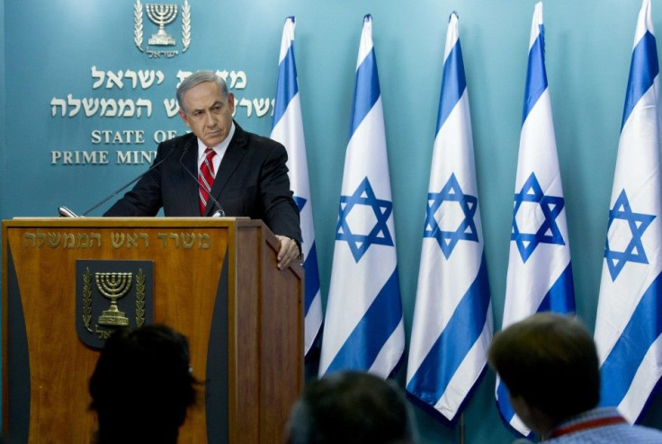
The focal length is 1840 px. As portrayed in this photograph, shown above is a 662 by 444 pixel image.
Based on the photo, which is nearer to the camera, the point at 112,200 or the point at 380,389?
the point at 380,389

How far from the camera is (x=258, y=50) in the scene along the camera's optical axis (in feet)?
35.1

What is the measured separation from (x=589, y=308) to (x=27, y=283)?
5.03 meters

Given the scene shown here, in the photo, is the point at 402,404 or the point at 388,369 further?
the point at 388,369

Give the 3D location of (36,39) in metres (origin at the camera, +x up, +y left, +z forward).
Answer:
(1.08, 1.74, 10.91)

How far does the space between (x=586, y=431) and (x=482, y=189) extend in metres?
6.91

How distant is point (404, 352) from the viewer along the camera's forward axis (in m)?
10.4

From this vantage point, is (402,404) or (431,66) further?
(431,66)

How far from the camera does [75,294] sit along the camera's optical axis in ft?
18.7

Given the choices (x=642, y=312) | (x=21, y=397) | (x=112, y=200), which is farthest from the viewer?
(x=112, y=200)

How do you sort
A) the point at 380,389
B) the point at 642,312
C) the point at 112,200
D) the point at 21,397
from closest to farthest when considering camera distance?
the point at 380,389, the point at 21,397, the point at 642,312, the point at 112,200

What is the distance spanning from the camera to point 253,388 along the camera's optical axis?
227 inches

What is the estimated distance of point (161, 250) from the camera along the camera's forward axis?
5559 mm

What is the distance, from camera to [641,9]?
31.8 feet

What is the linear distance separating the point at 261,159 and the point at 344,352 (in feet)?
9.54

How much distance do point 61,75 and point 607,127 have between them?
10.6 ft

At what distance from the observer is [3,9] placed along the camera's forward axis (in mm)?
10867

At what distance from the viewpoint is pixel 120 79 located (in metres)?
10.8

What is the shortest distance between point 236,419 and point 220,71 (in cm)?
554

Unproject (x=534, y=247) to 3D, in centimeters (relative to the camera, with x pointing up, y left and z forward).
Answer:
(-14, -108, 973)

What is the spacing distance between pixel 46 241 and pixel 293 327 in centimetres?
141

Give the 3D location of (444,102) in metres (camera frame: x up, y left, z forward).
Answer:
(0.65, -0.62, 10.09)

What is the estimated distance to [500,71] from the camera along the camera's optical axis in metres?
10.4
